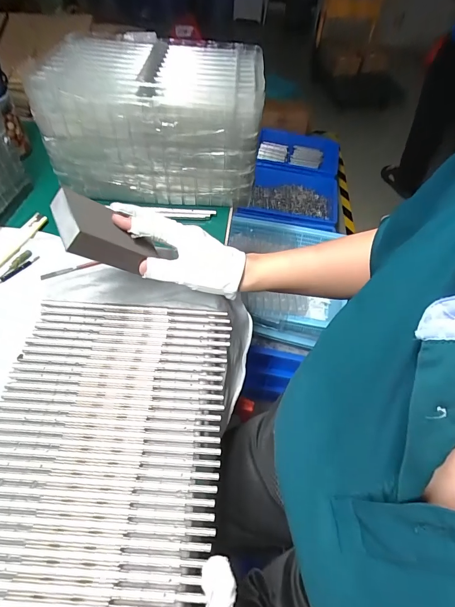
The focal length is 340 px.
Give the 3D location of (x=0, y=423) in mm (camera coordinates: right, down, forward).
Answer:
(-208, 110, 315)

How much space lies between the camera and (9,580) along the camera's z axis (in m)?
0.251

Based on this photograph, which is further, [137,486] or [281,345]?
[281,345]

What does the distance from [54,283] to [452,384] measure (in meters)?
0.404

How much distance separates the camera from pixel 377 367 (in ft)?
0.702

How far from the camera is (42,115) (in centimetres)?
40.5

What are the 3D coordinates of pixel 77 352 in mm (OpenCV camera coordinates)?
(-157, 51, 360)

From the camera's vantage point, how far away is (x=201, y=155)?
0.447m

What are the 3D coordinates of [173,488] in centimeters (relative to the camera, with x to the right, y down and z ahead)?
(-4.6, 15.7, 29.2)

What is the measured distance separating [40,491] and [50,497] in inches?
0.41

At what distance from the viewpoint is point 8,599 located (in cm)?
24.5

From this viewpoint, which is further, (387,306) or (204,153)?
(204,153)

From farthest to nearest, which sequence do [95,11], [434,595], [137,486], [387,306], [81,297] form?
[95,11] > [81,297] > [137,486] > [387,306] > [434,595]

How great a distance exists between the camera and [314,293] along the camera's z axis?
0.411m

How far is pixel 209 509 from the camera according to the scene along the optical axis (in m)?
0.284

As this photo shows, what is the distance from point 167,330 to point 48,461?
0.532 ft

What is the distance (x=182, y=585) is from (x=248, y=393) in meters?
0.786

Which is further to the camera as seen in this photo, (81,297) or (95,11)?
(95,11)

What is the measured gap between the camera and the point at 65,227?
29.6 centimetres

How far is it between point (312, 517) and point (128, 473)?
0.161 metres

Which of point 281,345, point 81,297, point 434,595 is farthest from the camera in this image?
point 281,345

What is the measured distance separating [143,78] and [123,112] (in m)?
0.043

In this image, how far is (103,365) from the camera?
0.353 meters
